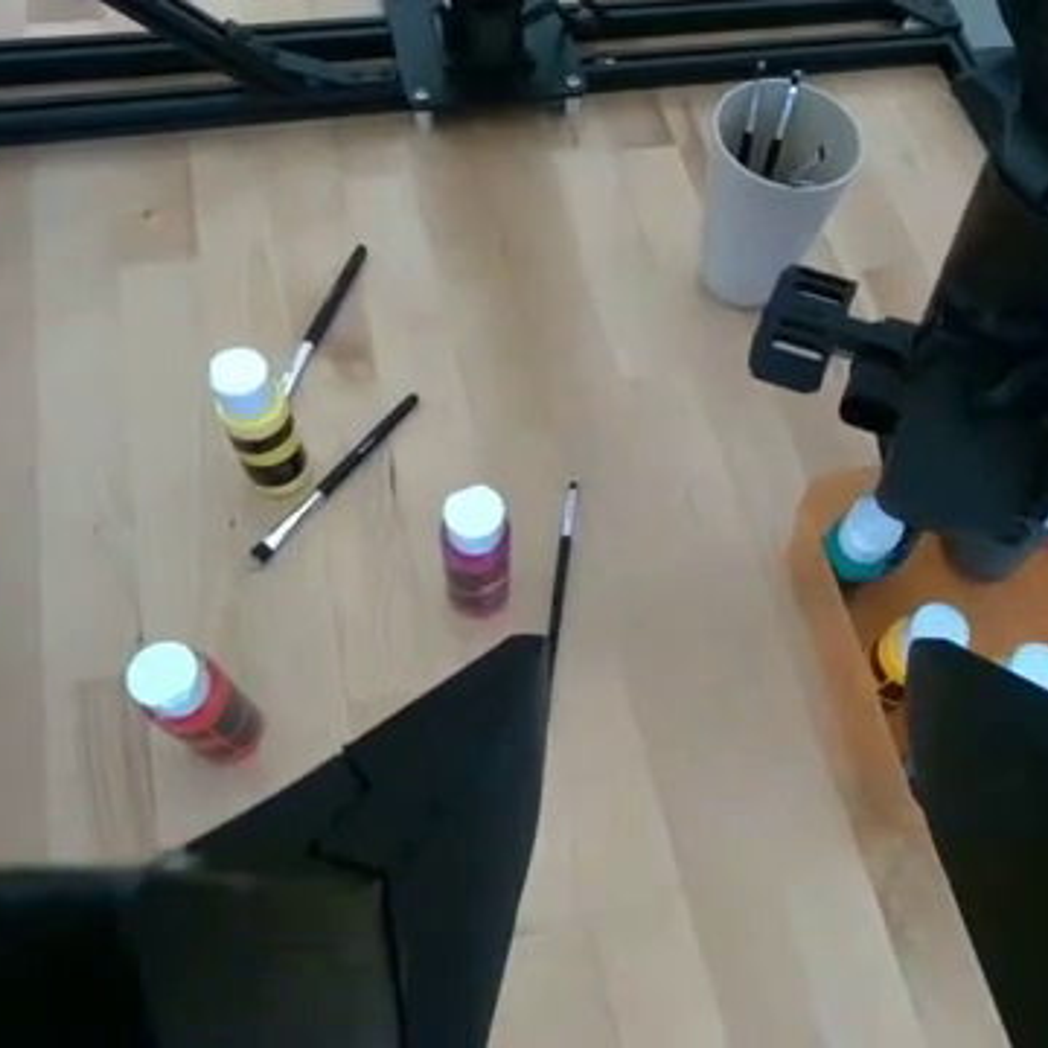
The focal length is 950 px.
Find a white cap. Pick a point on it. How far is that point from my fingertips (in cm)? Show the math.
Where the fingertips would meet: at (739, 678), depth ≈ 10.9 cm
White cap: at (164, 679), depth ≈ 37.7 cm
Forward = object depth - fingertip depth = 37.7 - 10.9 = 26.8 cm
Right of the fingertips ≈ -20.4 cm
Down from the fingertips ≈ 4.7 cm
Total distance = √(forward² + right² + down²) = √(26.8² + (-20.4)² + 4.7²) = 34.0 cm
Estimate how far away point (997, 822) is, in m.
0.084
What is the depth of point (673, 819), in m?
0.478
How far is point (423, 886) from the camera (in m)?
0.065
